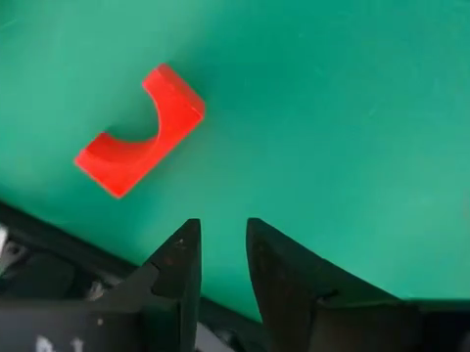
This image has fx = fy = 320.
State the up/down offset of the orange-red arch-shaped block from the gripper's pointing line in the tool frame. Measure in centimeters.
Up 1.2 centimetres.
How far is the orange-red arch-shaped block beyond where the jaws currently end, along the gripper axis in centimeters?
4.8 centimetres.
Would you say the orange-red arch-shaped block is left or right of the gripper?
Left.
